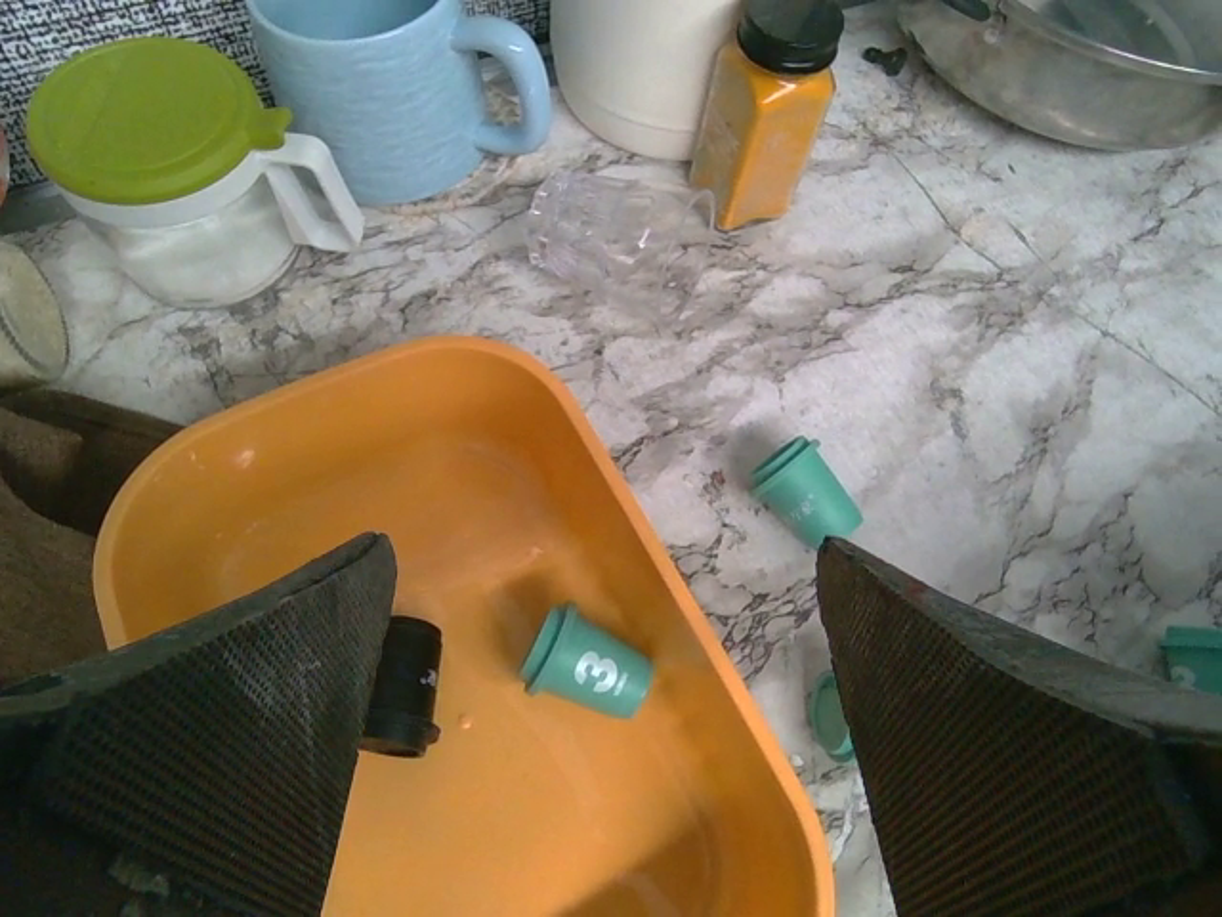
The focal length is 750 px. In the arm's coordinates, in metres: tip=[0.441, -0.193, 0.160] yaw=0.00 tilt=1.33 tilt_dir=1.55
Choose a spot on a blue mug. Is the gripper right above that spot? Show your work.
Blue mug: pixel (375, 77)
Where the gripper would land: (560, 665)
Gap right in the picture ≈ -0.087 m
Gap up in the picture ≈ 0.232 m
Picture right, in the arm's axes = (cos(yaw), sin(yaw)) = (cos(0.00), sin(0.00)) = (1.000, 0.000)
Picture up, in the arm's axes = (-sin(yaw), cos(yaw)) = (0.000, 1.000)
Move = gap right × picture right + gap up × picture up = -0.087 × (1.000, 0.000) + 0.232 × (0.000, 1.000) = (-0.087, 0.232) m
Target = tip + move = (0.441, -0.193) + (-0.087, 0.232) = (0.354, 0.039) m
Length of the move = √((-0.087)² + 0.232²) = 0.248 m
Lined up (within 0.02 m)? 0.248 ≥ 0.02, so no
